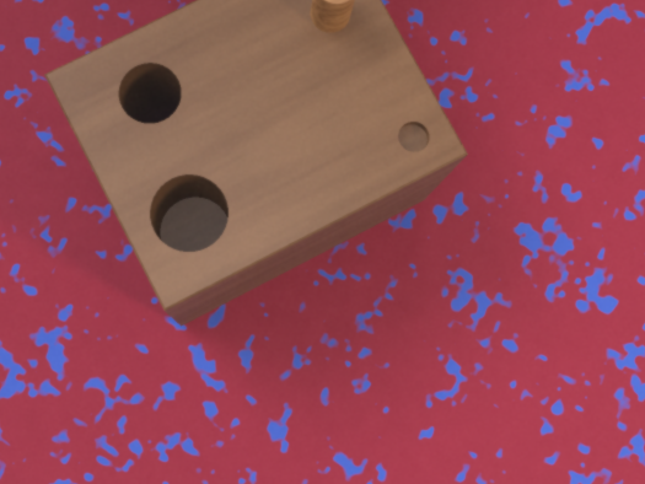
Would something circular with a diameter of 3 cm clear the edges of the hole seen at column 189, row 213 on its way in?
nope
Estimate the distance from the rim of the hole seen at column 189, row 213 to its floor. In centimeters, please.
~3 cm
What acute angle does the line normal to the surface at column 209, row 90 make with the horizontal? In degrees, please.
~90 degrees
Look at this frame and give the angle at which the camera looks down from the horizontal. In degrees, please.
~81 degrees
